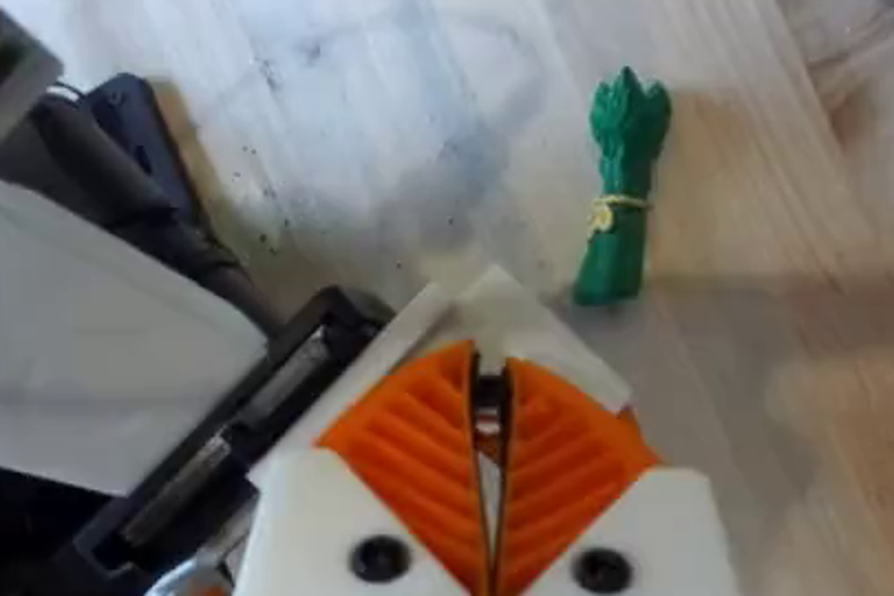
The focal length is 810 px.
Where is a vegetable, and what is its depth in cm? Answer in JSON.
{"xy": [621, 186], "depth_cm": 35.4}
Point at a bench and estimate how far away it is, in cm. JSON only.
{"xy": [815, 407], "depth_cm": 36.3}
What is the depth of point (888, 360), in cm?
35.5
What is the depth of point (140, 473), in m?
0.211
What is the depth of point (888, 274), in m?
0.353
